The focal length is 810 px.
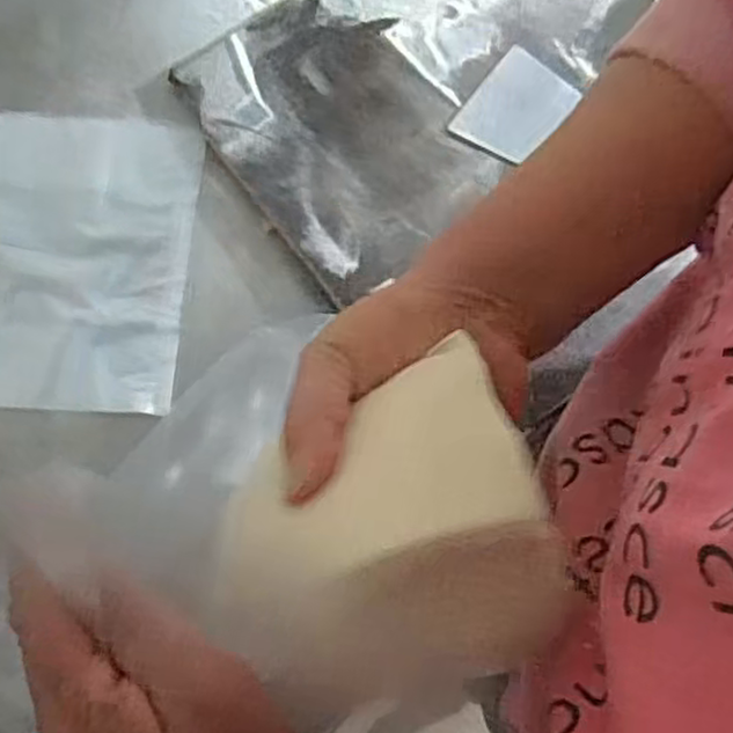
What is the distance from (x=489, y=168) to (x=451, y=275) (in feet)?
1.011

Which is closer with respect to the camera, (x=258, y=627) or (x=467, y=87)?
(x=258, y=627)

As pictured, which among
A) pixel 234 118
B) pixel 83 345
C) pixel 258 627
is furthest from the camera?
pixel 234 118

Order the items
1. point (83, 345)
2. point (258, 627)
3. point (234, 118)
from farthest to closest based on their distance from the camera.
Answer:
point (234, 118)
point (83, 345)
point (258, 627)

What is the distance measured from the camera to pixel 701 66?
30.2 cm

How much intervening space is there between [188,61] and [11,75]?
0.132 meters

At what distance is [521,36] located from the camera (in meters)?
0.642

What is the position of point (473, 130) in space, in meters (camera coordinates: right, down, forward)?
(0.074, -0.166, 0.602)

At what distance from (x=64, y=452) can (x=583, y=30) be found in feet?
1.609

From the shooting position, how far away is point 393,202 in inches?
22.69

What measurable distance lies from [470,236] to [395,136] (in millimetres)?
313

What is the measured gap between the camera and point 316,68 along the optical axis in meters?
0.617

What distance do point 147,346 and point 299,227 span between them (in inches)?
5.22

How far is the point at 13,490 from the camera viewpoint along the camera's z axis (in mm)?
501

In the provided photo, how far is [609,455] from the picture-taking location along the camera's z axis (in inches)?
12.67

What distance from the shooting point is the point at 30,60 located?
0.617 metres

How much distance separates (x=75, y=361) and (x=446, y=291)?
323 mm

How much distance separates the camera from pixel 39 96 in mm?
602

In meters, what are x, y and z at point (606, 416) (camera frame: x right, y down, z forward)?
(0.099, 0.022, 0.339)

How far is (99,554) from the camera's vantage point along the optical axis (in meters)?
0.469

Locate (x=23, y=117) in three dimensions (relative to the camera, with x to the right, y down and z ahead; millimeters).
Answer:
(-251, -178, 593)
